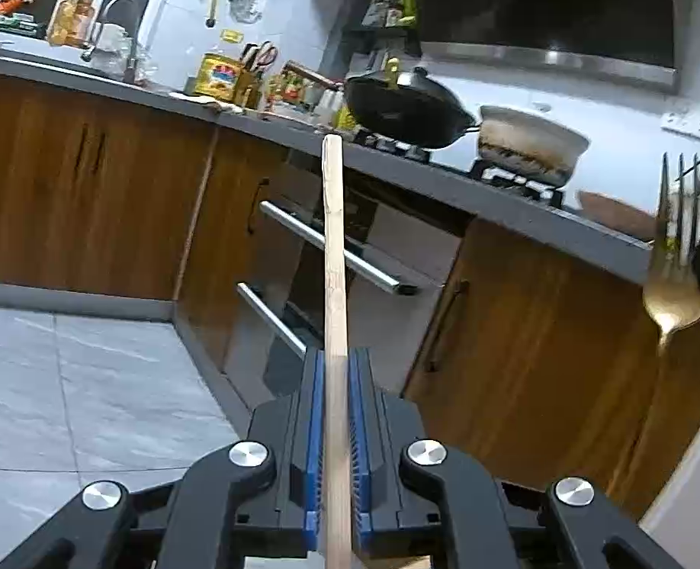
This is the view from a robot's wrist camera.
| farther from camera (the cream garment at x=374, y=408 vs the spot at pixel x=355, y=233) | No cream garment visible. |
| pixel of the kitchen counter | x=499, y=200 |
